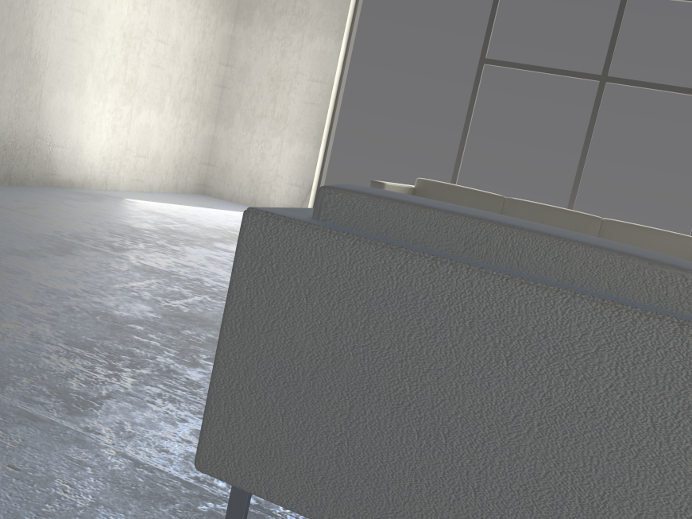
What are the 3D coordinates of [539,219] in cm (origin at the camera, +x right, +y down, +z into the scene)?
(114, -24, 421)

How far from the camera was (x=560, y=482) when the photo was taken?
93 centimetres

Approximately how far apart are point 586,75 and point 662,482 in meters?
5.56

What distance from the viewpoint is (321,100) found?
6.59 metres

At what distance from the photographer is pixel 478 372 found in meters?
0.96

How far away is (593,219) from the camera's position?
4.11m

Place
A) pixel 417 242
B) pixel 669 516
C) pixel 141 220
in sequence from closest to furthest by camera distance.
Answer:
1. pixel 669 516
2. pixel 417 242
3. pixel 141 220

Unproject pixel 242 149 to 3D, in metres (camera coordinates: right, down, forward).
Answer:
(-1.02, -1.09, 6.93)

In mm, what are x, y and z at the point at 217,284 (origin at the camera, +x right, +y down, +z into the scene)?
(-593, 113, 3231)

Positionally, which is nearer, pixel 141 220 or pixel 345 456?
pixel 345 456

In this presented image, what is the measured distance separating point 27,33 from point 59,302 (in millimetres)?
3053

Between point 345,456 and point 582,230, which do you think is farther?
point 582,230

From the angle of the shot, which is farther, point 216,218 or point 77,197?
point 216,218

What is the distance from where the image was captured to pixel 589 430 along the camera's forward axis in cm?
91

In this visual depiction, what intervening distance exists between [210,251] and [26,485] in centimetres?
279

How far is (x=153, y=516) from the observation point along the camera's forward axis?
1.27m

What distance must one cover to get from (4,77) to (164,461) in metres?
4.01

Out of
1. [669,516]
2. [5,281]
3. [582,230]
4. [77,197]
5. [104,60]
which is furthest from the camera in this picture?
[104,60]

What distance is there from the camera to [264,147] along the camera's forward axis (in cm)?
684

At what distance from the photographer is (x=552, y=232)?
1.00m

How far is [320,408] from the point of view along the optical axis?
3.44 feet

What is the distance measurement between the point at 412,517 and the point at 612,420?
0.31 m

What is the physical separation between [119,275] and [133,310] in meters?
0.53
